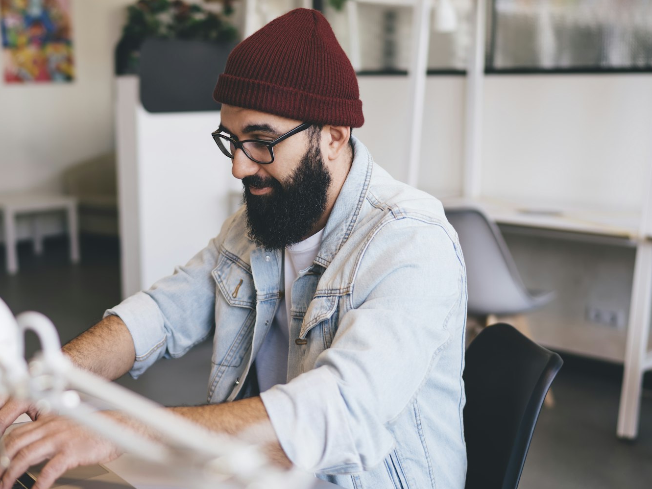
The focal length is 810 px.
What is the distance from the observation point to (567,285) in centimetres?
388

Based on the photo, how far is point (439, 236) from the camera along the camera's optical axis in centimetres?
127

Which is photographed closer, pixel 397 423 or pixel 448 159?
pixel 397 423

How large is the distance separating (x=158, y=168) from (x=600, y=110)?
80.8 inches

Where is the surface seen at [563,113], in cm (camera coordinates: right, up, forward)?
(109, 60, 379)

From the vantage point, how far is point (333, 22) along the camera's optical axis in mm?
4678

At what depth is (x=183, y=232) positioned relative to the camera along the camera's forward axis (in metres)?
4.09

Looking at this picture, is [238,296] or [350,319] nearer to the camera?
[350,319]

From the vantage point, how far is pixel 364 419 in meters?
1.07

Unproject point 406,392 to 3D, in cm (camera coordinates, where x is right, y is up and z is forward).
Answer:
(11, -21, 114)

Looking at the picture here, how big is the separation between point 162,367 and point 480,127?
194 centimetres

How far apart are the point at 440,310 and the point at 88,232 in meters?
5.99

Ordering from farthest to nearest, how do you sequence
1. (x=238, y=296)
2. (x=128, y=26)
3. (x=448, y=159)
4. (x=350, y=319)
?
(x=128, y=26), (x=448, y=159), (x=238, y=296), (x=350, y=319)

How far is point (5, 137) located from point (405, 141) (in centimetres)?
399

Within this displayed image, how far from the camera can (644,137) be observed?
3558 mm

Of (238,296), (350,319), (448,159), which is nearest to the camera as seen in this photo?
(350,319)

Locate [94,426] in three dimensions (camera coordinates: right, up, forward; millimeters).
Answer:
(-133, -105, 460)

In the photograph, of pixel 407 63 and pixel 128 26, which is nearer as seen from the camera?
pixel 407 63

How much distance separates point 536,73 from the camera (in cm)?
387

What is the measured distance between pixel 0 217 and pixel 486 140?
13.2 ft

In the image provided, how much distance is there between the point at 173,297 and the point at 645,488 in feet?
6.01

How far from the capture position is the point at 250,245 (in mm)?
1517

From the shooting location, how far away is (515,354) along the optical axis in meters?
1.35
